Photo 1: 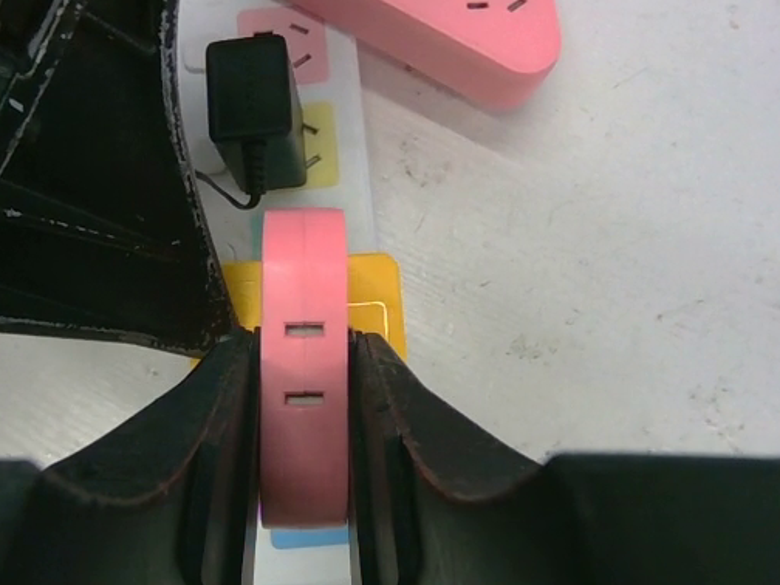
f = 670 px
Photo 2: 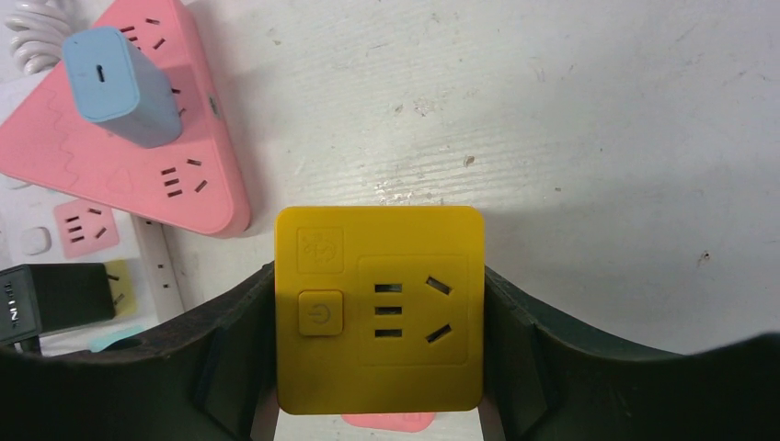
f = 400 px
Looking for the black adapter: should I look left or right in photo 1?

Left

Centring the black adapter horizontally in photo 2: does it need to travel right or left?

Right

